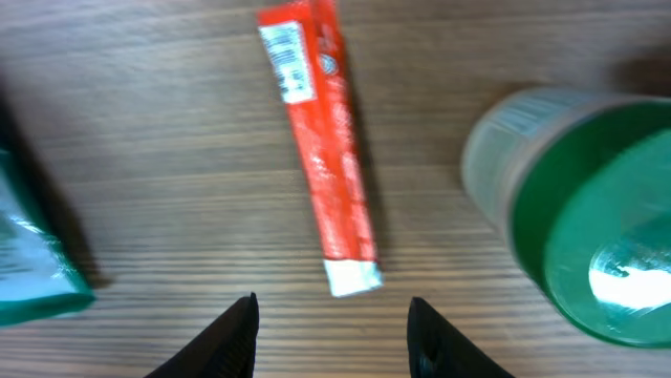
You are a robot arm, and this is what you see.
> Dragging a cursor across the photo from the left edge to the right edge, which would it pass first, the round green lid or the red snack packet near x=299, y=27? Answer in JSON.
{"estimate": "the red snack packet"}
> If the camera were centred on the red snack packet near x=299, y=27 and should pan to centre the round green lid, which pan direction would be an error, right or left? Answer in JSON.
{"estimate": "left"}
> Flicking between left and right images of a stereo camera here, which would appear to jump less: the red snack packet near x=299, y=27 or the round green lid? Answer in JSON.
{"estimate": "the red snack packet"}
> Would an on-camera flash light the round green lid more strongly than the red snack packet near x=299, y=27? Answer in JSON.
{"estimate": "yes"}
